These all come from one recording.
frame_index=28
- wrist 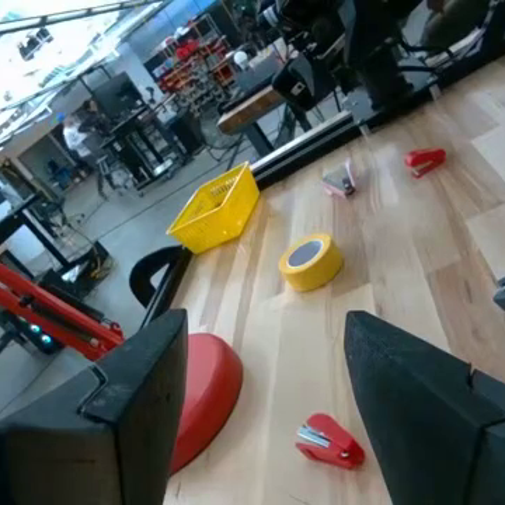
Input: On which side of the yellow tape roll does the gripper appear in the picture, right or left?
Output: left
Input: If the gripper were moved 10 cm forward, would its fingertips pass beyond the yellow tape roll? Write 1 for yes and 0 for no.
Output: 0
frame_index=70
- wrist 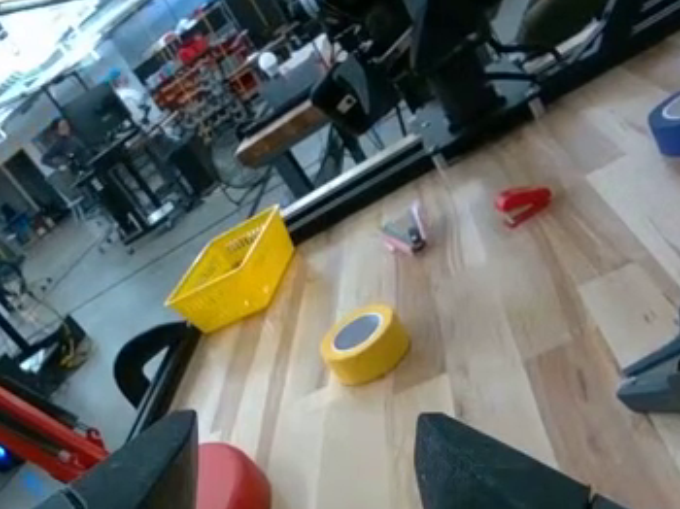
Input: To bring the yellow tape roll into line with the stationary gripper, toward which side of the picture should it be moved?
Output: left
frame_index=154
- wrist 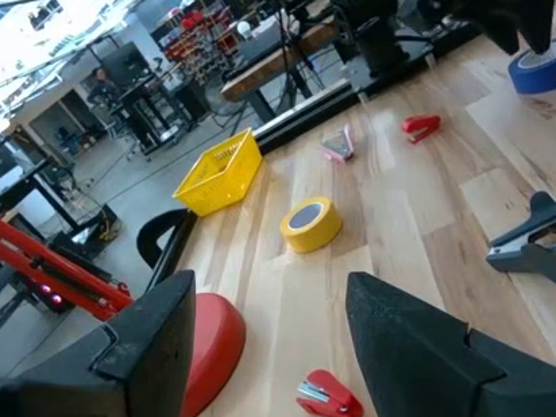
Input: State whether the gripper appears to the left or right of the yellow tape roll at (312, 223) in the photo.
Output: left
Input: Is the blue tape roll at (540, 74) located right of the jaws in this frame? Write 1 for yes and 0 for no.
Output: 1
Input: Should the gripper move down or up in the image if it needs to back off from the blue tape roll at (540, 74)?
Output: down
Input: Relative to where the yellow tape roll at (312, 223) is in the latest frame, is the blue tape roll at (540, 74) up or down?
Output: up
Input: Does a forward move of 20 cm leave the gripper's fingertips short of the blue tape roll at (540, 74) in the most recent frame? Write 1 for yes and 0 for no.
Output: 1
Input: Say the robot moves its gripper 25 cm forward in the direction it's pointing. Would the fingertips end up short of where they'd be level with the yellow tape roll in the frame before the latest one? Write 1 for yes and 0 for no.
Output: 1
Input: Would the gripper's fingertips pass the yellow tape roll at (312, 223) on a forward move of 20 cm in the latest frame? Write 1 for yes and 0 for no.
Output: 0
